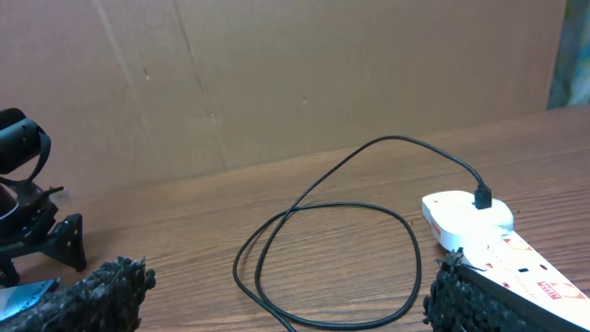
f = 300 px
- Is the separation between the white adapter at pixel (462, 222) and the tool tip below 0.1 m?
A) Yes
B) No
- B) No
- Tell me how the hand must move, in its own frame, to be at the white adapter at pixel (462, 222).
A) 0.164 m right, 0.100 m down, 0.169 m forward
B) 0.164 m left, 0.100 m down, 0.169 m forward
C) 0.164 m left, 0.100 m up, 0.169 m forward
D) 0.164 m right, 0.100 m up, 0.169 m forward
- A) 0.164 m right, 0.100 m down, 0.169 m forward
